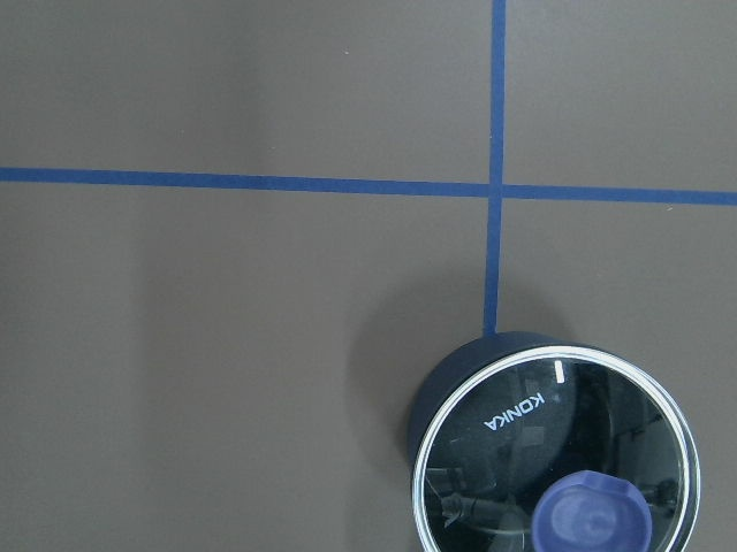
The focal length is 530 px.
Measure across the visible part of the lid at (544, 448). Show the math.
Physical span ≈ 16.8 cm
Edge pixels: (419, 448), (693, 448)
Span in the image = 693 − 419 = 274 px
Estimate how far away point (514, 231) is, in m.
0.404
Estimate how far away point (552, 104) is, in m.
0.400
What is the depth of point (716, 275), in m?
0.412
